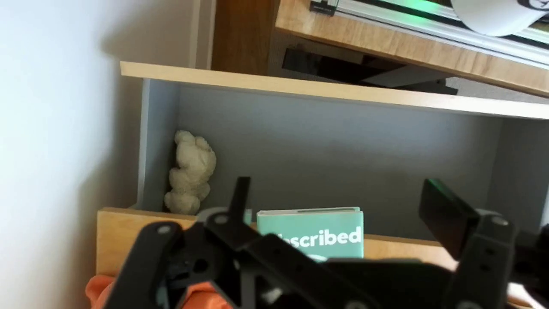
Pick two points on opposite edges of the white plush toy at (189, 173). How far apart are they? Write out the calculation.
Real size ≈ 8.8 cm
Endpoints: (170, 170), (210, 177)
Size in the image = √((210 - 170)² + (177 - 170)²) = 41 px
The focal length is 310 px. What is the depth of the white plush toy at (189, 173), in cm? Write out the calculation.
Depth = focal length · real size / size in the image = 310 · 8.8 / 41 = 66.5 cm
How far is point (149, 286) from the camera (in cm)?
8.3
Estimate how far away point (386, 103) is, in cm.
50.8
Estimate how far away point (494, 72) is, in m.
0.48
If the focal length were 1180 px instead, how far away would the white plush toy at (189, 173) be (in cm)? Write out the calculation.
Depth = focal length · real size / size in the image = 1180 · 8.8 / 41 = 253.3 cm
